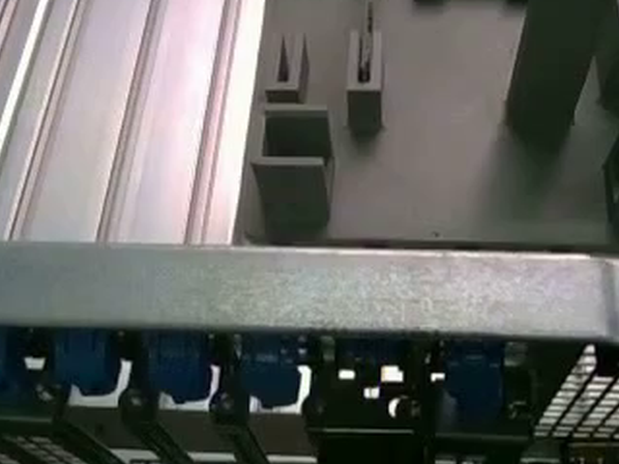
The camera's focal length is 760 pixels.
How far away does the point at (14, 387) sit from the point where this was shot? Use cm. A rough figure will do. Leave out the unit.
17
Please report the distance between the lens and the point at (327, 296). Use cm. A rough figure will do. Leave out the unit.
13
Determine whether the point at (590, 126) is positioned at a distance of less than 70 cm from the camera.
yes
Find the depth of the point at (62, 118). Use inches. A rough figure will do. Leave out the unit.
15
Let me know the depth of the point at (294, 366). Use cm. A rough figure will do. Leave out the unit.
16
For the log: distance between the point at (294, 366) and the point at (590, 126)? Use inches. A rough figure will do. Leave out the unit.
10
